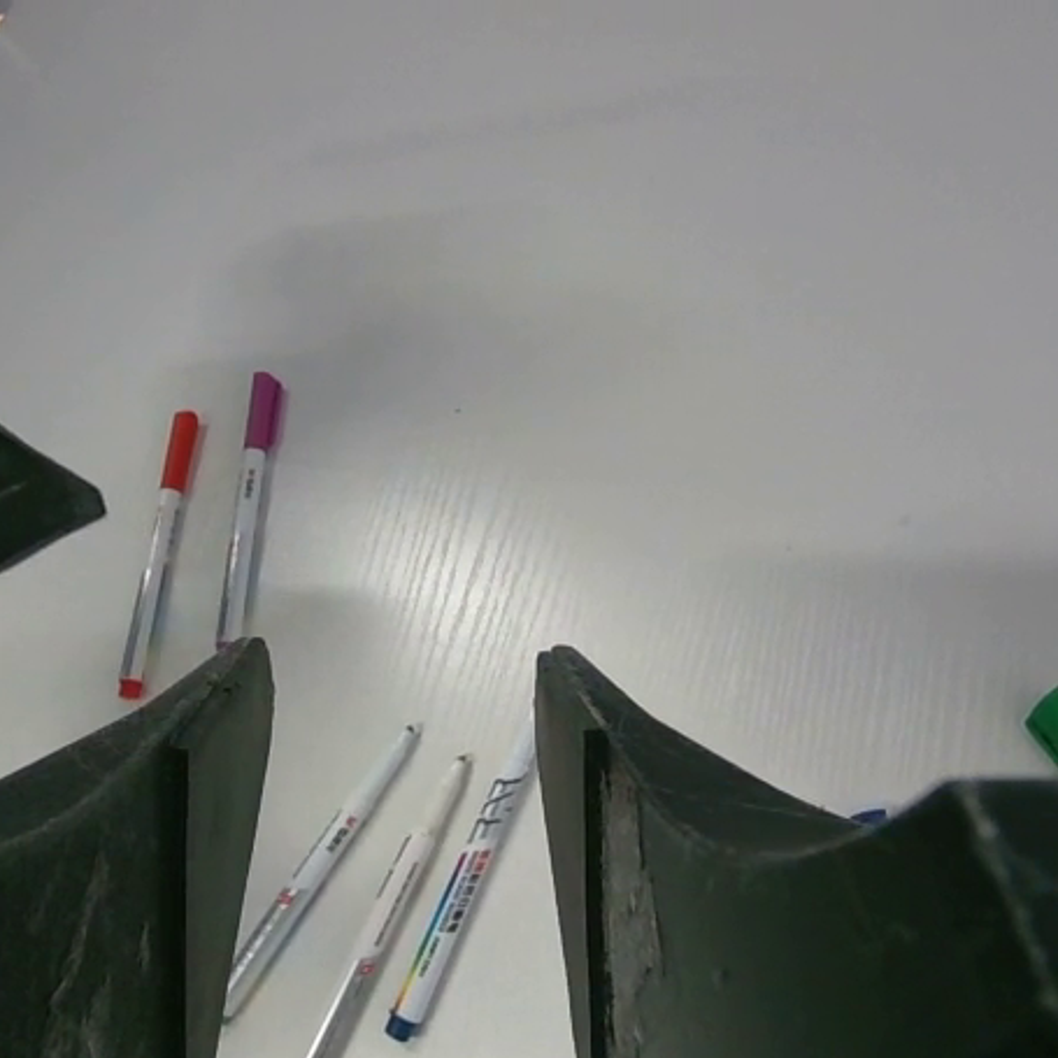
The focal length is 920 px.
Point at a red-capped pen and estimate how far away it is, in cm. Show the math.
Pixel: (184, 424)
Opposite edges: (127, 698), (188, 412)
Apparent size = √((188 − 127)² + (698 − 412)²) = 292 px
True size ≈ 14.0 cm
Distance from the camera = focal length × true size / apparent size = 920 × 14.0 / 292 = 44.1 cm
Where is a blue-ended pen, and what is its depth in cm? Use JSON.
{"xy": [459, 896], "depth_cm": 31.0}
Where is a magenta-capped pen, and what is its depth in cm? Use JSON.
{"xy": [263, 417], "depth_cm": 42.5}
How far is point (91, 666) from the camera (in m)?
0.418
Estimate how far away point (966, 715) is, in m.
0.277
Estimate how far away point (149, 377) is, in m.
0.478
